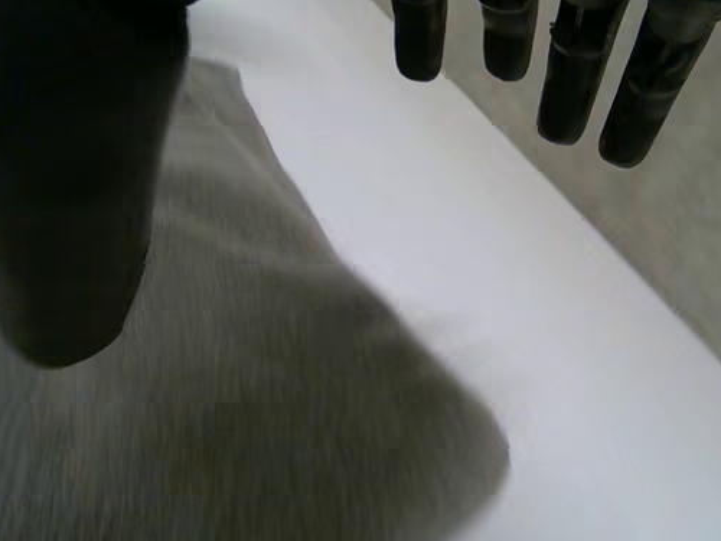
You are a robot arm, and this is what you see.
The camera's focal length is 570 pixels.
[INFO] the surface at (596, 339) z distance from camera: 435 millimetres
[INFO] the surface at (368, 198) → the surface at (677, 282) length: 365 millimetres
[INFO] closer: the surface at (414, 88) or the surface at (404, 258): the surface at (404, 258)
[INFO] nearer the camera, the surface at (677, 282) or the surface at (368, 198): the surface at (368, 198)
